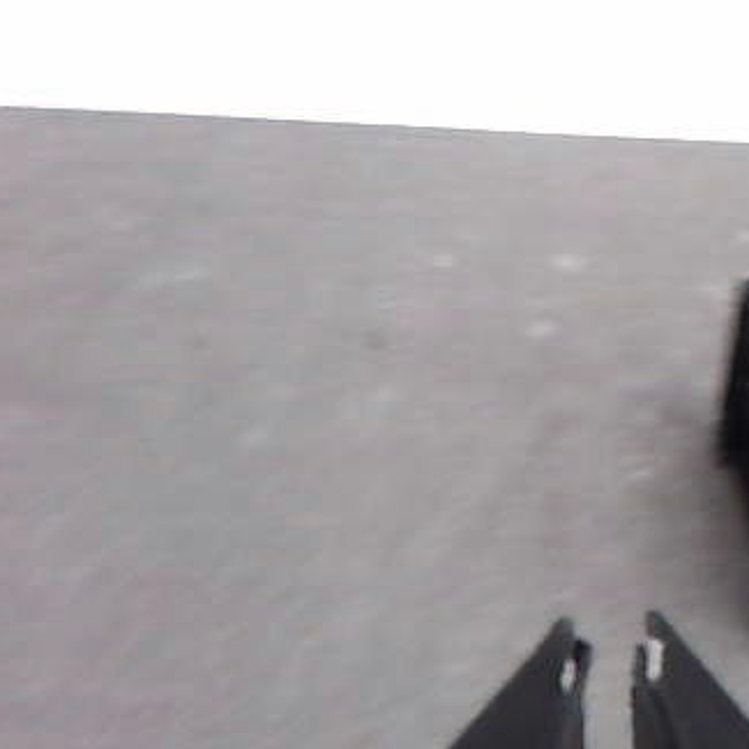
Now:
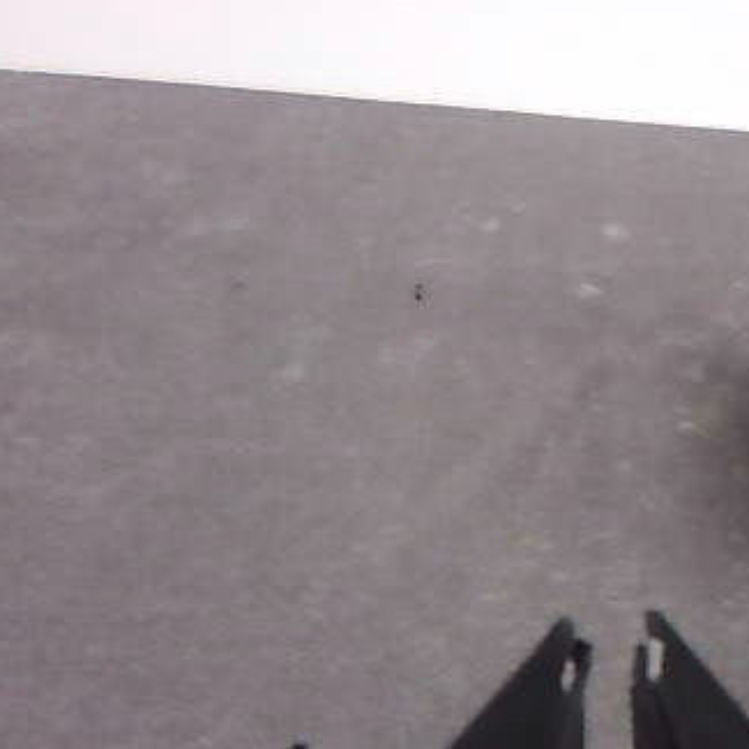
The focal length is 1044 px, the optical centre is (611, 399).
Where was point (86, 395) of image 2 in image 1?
[56, 471]
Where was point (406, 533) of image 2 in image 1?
[376, 604]
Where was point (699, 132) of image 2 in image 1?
[648, 146]
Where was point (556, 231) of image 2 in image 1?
[510, 265]
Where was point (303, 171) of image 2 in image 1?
[256, 209]
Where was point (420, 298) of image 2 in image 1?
[378, 347]
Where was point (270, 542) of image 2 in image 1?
[246, 621]
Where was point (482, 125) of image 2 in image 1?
[433, 148]
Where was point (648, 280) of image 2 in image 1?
[601, 315]
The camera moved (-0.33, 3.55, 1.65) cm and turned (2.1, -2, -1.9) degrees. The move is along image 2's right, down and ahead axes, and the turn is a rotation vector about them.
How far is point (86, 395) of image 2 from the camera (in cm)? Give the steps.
Same point in image 1: (56, 471)
Lens distortion: small
With the camera's turn undone = (56, 471) rotated by (-2.1, 2, 1.9) degrees = (98, 490)
Disparity in y = 490 - 395 = 95 px
Pixels from centre = 490 - 399 = 91 px
Depth = (focal length * move down - pixels from centre * move ahead) / disparity = (1044 * 3.55 - 91 * 1.65) / 95 = (3706.2 - 150.15) / 95 = 3556.05 / 95 = 37.4 cm
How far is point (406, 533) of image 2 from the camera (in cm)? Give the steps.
Same point in image 1: (376, 604)
Lens distortion: small
With the camera's turn undone = (376, 604) rotated by (-2.1, 2, 1.9) degrees = (405, 635)
Disparity in y = 635 - 533 = 102 px
Pixels from centre = 635 - 399 = 236 px
Depth = (focal length * move down - pixels from centre * move ahead) / disparity = (1044 * 3.55 - 236 * 1.65) / 102 = (3706.2 - 389.4) / 102 = 3316.8 / 102 = 32.5 cm
